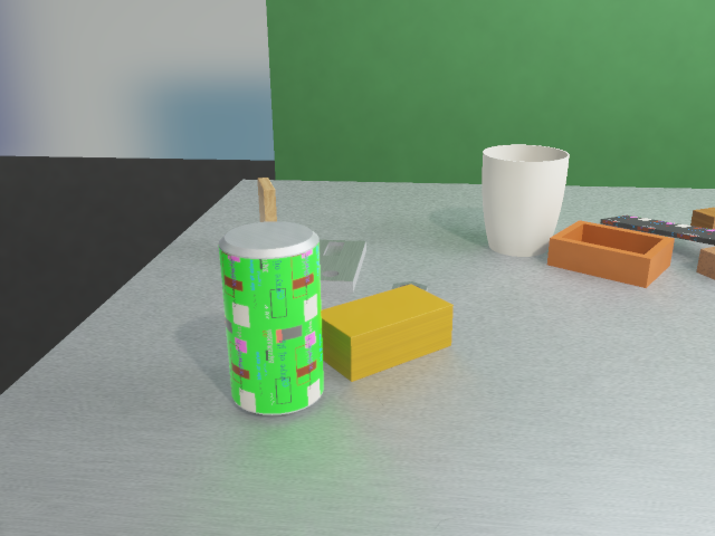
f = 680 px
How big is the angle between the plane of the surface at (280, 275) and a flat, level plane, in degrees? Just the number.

90

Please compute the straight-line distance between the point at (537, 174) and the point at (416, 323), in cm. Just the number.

27

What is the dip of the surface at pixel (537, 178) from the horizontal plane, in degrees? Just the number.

89

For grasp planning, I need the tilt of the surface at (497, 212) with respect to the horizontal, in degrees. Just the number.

83

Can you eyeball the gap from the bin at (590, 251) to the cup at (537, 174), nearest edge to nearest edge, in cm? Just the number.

1

